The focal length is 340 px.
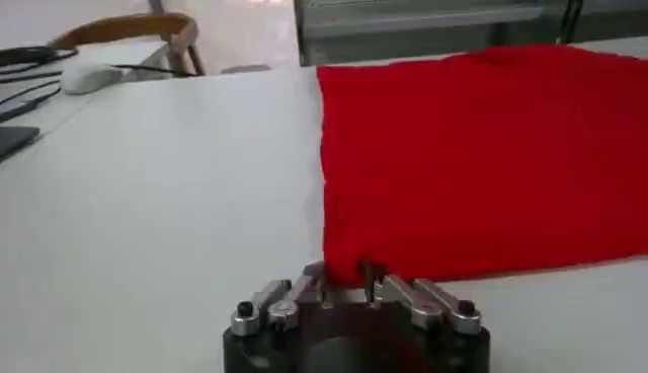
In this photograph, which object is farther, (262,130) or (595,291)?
(262,130)

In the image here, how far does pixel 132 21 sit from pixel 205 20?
343 mm

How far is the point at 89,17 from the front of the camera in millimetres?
1674

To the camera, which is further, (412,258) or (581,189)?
(581,189)

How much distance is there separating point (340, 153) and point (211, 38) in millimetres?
1713

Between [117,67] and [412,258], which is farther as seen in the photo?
[117,67]

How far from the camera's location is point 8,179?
36.0 centimetres

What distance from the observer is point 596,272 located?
22.0 centimetres

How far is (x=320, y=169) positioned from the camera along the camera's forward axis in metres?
0.336

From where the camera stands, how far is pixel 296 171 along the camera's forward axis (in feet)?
1.107

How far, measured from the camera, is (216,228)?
276 mm

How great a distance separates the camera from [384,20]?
1.228 m

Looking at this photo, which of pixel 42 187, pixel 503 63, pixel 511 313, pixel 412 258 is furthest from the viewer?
pixel 503 63

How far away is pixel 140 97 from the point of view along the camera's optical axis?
545 mm

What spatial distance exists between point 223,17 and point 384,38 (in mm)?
825

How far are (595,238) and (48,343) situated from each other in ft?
1.194

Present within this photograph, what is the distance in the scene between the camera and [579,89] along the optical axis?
1.455 feet

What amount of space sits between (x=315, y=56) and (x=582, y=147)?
1433mm

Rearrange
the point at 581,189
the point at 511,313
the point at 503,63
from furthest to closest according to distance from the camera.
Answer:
the point at 503,63 → the point at 581,189 → the point at 511,313

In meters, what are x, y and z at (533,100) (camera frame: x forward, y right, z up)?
(0.424, 0.266, 0.115)

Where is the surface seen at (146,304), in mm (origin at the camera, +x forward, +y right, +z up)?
(219, -118, -75)

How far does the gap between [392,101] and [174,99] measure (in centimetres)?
33.8

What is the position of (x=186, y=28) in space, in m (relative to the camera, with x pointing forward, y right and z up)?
(1.328, -0.554, 0.647)
